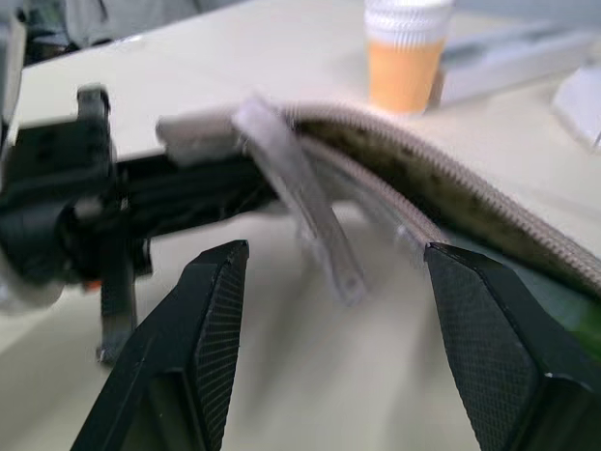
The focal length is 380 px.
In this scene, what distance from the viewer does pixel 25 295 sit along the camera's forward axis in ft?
0.430

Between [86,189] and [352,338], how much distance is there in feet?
0.431

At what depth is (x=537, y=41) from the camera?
1.299 ft

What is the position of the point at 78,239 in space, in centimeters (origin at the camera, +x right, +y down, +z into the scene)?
(-7.8, 0.5, 13.3)

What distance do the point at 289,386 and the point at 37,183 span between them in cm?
12.7

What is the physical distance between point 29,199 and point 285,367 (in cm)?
12.3

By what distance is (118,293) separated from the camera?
0.125 metres

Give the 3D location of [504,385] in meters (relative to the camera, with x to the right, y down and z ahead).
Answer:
(0.034, 0.027, 0.063)

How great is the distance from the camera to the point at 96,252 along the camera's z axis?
14.0 centimetres

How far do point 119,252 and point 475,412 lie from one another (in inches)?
4.74

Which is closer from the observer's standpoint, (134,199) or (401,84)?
(134,199)

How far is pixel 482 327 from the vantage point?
71 mm

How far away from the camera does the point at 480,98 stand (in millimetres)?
368

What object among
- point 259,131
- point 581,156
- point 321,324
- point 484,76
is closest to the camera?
point 259,131

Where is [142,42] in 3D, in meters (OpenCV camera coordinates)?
(-0.257, -0.298, 0.610)

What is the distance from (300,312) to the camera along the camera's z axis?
0.195 m

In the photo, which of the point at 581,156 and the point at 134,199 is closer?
the point at 134,199

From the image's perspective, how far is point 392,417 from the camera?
15.6 cm

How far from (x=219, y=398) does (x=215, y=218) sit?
99 mm

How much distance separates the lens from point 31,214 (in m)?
0.119

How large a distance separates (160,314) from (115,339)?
6.1 cm

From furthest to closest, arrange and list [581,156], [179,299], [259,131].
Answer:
[581,156], [259,131], [179,299]

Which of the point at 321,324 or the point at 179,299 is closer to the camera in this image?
the point at 179,299
